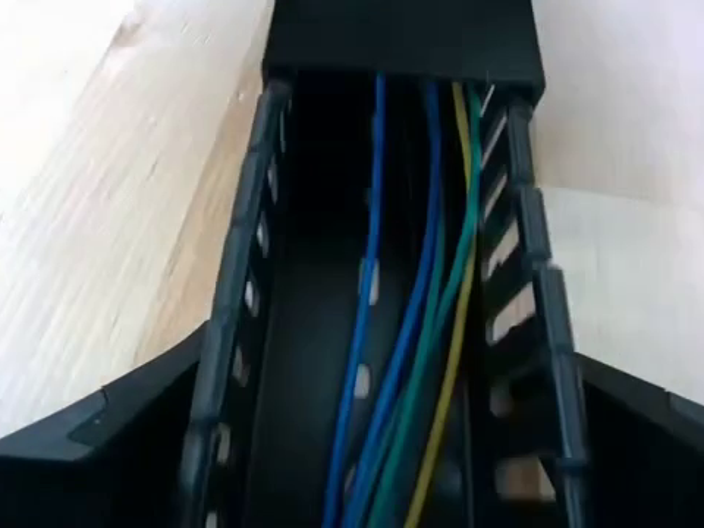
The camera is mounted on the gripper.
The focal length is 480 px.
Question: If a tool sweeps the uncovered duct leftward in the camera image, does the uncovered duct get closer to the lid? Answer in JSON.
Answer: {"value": "no"}

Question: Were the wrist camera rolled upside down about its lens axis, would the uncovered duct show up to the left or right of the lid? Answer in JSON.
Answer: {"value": "right"}

